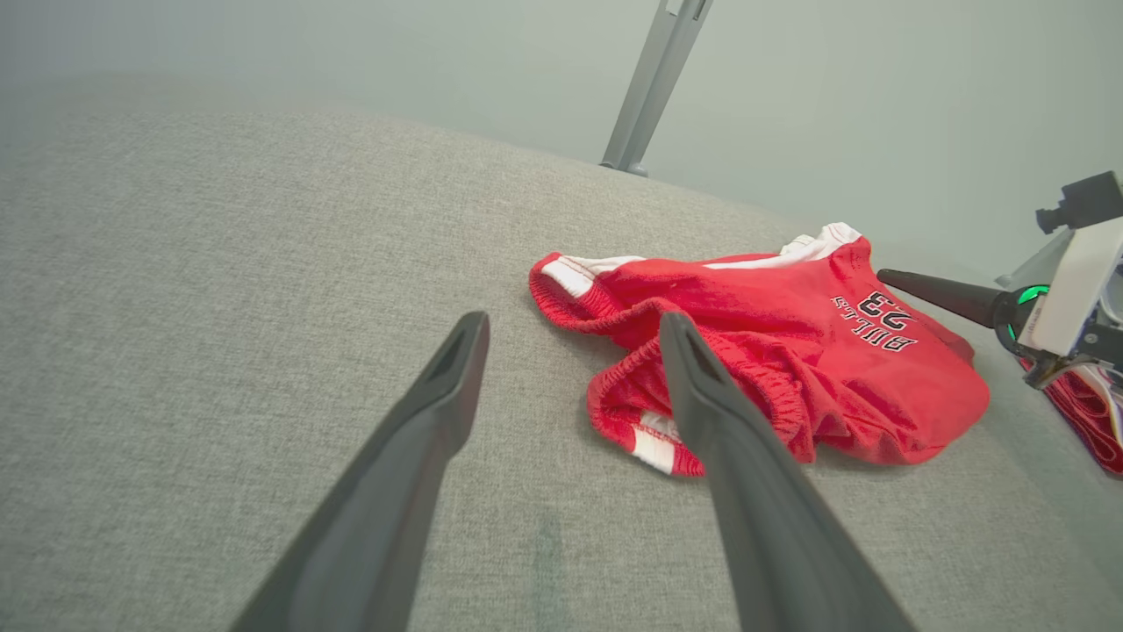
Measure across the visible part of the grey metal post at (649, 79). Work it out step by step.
Actual size ≈ 6.8 cm
Opposite edges: (632, 73), (673, 89)
Size in pixels = sqrt((673 - 632)^2 + (89 - 73)^2) = 44 px
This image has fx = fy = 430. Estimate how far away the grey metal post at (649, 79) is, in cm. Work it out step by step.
Distance from the camera = focal length * actual size / size in pixels = 430 * 6.8 / 44 = 66.5 cm
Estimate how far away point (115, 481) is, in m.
0.133
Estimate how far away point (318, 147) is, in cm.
29.0
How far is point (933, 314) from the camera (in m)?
0.371
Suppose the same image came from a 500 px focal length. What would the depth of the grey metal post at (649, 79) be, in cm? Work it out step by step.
Distance from the camera = focal length * actual size / size in pixels = 500 * 6.8 / 44 = 77.3 cm
